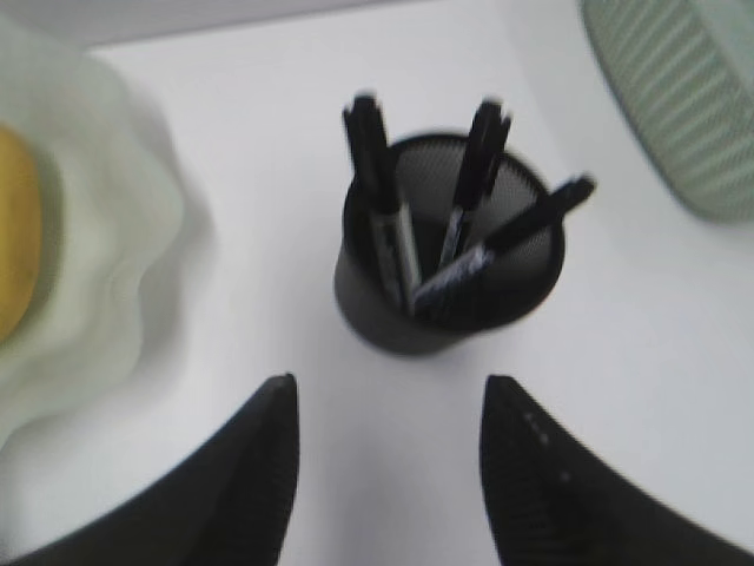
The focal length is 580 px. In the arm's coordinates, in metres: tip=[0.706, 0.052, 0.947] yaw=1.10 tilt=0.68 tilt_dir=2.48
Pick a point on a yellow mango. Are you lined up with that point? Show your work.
Yellow mango: pixel (19, 182)
Where the gripper would land if lowered vertically: (329, 428)
Error right in the image ≈ -0.140 m
Error up in the image ≈ 0.101 m
Image right, in the arm's axes = (cos(yaw), sin(yaw)) = (cos(1.10), sin(1.10)) = (0.454, 0.891)
Image up, in the arm's axes = (-sin(yaw), cos(yaw)) = (-0.891, 0.454)
Move = error right * image right + error up * image up = -0.140 * (0.454, 0.891) + 0.101 * (-0.891, 0.454) = (-0.154, -0.079) m
New position = tip + move = (0.706, 0.052) + (-0.154, -0.079) = (0.552, -0.027) m
Length of the move = sqrt((-0.154)^2 + (-0.079)^2) = 0.173 m
Lined up (within 0.02 m)? 0.173 >= 0.02, so no
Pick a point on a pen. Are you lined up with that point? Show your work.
Pen: pixel (488, 136)
Where the gripper would land if lowered vertically: (329, 428)
Error right in the image ≈ 0.044 m
Error up in the image ≈ 0.098 m
Image right, in the arm's axes = (cos(yaw), sin(yaw)) = (cos(1.10), sin(1.10)) = (0.454, 0.891)
Image up, in the arm's axes = (-sin(yaw), cos(yaw)) = (-0.891, 0.454)
Move = error right * image right + error up * image up = 0.044 * (0.454, 0.891) + 0.098 * (-0.891, 0.454) = (-0.067, 0.084) m
New position = tip + move = (0.706, 0.052) + (-0.067, 0.084) = (0.639, 0.136) m
Length of the move = sqrt((-0.067)^2 + 0.084^2) = 0.107 m
Lined up (within 0.02 m)? 0.107 >= 0.02, so no
